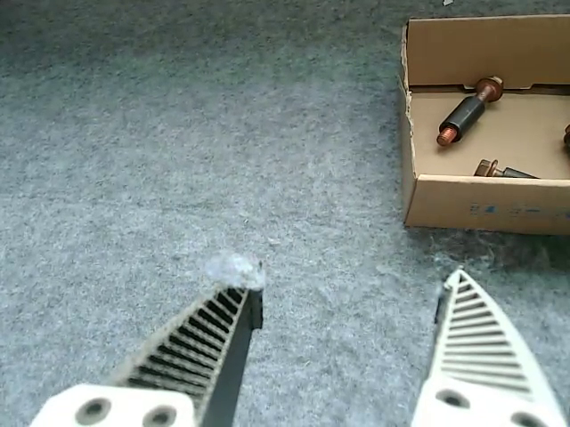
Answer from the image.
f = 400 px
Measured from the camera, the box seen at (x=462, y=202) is 23.3 centimeters away.
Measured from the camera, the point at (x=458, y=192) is 22.5 centimeters away.
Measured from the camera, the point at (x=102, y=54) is 41.5 centimeters away.
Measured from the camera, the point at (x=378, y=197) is 28.0 centimeters away.
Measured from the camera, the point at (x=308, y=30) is 39.7 centimeters away.
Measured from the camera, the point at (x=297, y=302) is 24.5 centimeters away.
